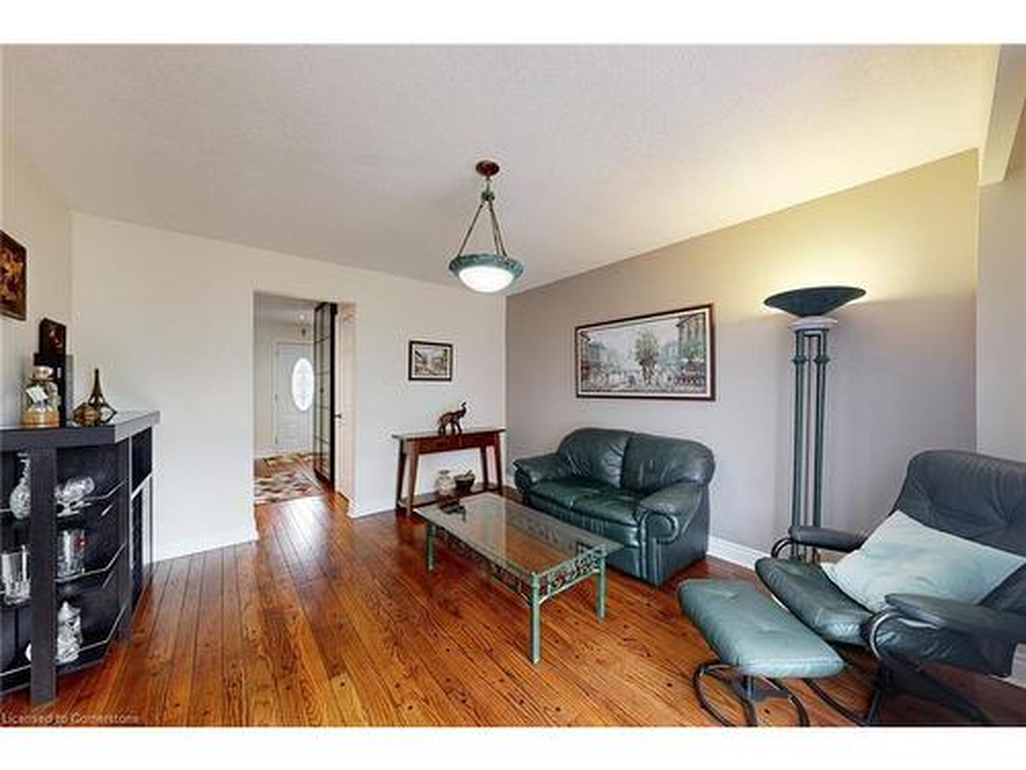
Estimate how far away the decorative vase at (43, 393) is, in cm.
166.4
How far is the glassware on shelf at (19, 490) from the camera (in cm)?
156.1
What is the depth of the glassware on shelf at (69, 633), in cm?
161.0
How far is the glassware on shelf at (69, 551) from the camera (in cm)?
167.8
